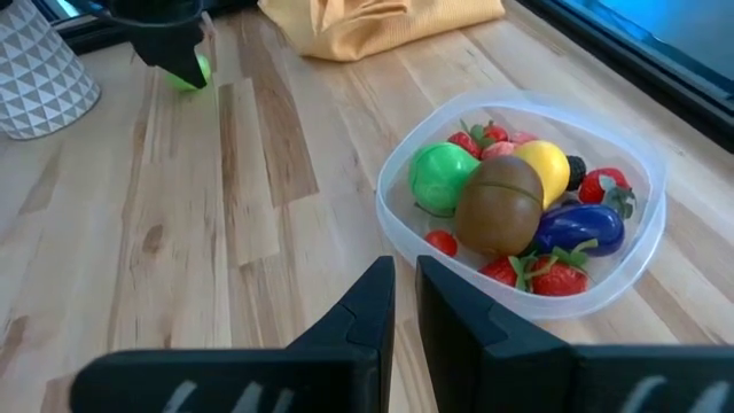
The width across the produce located at (500, 204) works out to 47 mm.
Measured point to point, the tupperware located at (531, 113) and the produce located at (500, 204) are 126 mm apart.
The cloth appears at a camera distance of 440 mm.
